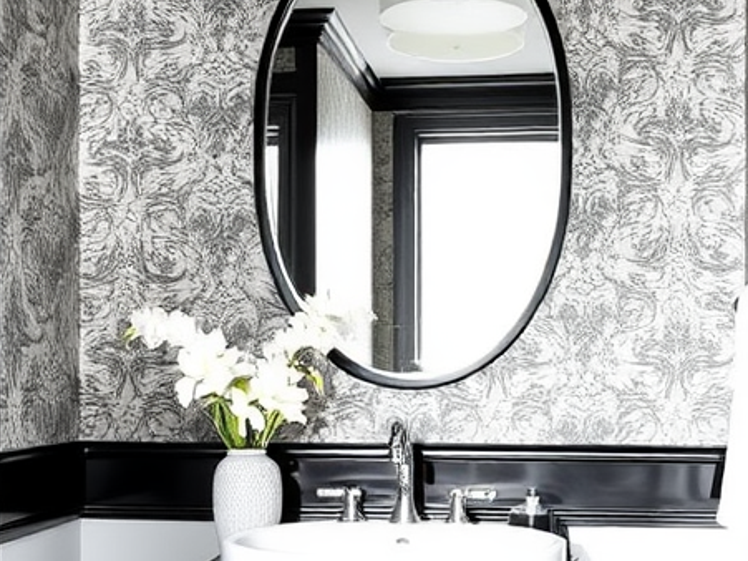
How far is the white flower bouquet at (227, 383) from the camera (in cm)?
291.8
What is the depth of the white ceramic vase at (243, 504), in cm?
297.3
